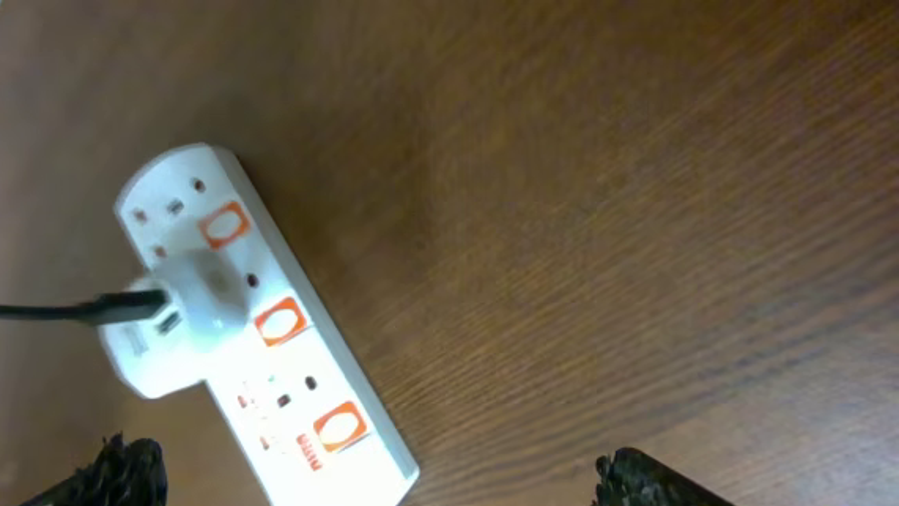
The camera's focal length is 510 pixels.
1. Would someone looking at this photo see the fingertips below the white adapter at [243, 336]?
Yes.
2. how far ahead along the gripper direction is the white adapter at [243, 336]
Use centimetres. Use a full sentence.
The remaining forward travel before the fingers are even with the white adapter at [243, 336] is 13.4 centimetres.
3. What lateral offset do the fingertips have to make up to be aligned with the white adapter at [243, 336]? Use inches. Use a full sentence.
The lateral shift required before the jaws line up with the white adapter at [243, 336] is 2.7 inches to the left.
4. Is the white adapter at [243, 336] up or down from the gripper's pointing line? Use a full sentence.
In the gripper's own frame, pointing straight at the white adapter at [243, 336] requires the gripper to move down.
